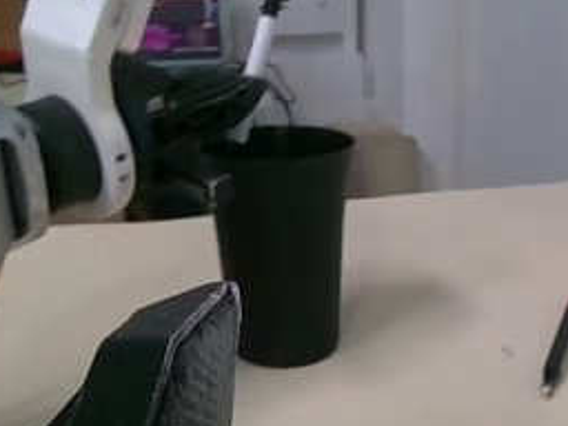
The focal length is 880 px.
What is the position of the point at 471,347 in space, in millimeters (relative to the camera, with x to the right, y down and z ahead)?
(102, 73, 465)

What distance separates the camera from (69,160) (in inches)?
14.25

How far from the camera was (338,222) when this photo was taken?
45.5 cm

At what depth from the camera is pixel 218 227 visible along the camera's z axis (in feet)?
1.420

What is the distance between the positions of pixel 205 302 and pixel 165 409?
0.020 metres

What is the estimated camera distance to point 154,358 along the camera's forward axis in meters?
0.075

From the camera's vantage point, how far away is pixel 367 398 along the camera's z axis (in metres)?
0.420

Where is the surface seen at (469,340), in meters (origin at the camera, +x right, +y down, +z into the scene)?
(0.102, 0.070, 0.471)

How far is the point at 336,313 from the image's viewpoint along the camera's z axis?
468 mm

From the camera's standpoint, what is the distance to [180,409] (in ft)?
0.245

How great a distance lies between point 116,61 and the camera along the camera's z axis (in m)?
0.371

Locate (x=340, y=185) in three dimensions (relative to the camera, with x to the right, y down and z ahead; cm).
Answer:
(2.9, -1.4, 44.6)

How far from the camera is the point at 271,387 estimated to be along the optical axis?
1.425 feet
